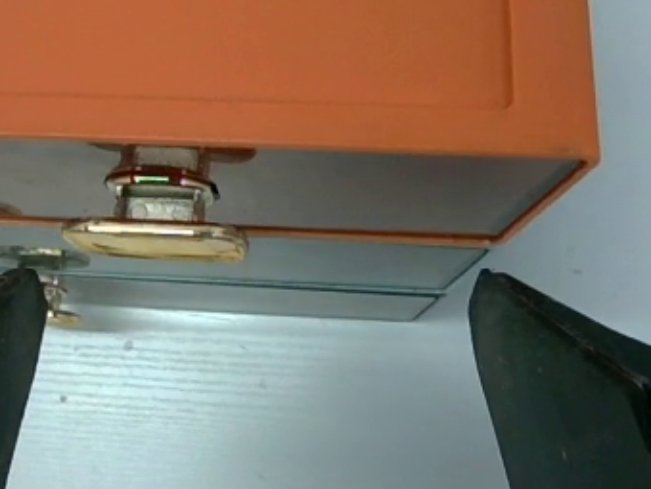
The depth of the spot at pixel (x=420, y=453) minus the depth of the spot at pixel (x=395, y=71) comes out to 0.213 m.
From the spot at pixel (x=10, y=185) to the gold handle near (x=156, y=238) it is 0.037 m.
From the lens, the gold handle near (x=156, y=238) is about 0.157 m away.
